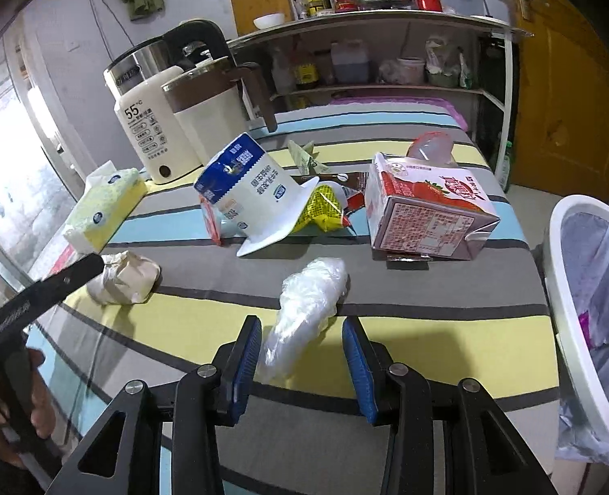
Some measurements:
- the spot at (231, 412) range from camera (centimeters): 5.8
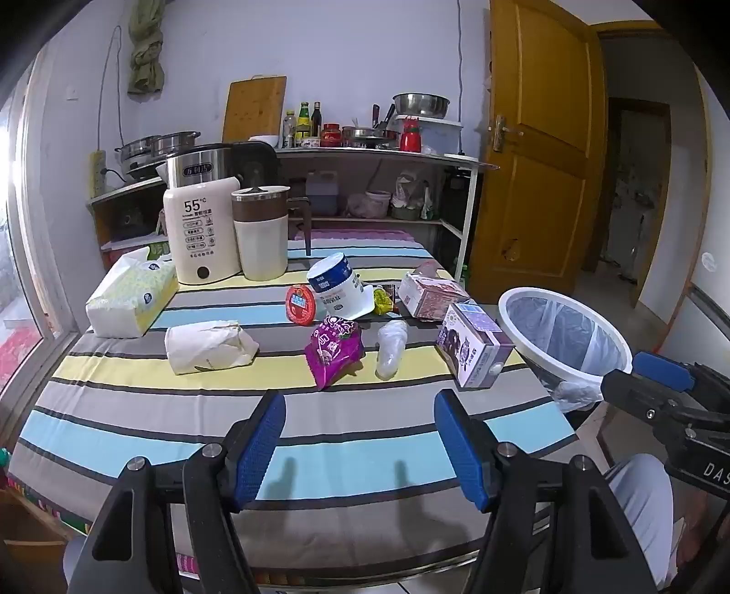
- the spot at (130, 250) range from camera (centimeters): 93.7
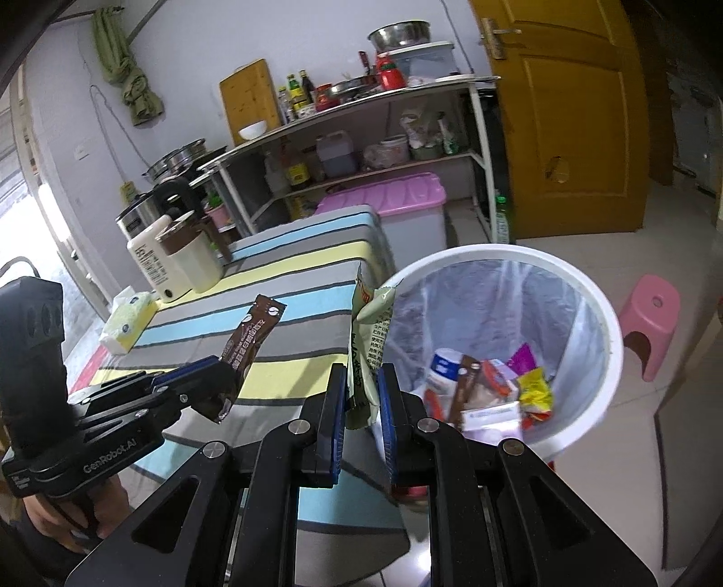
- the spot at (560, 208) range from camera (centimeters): 93.2
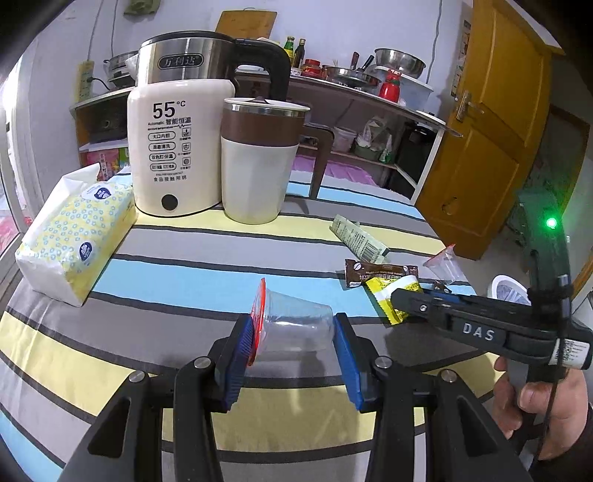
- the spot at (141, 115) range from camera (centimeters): 15.9
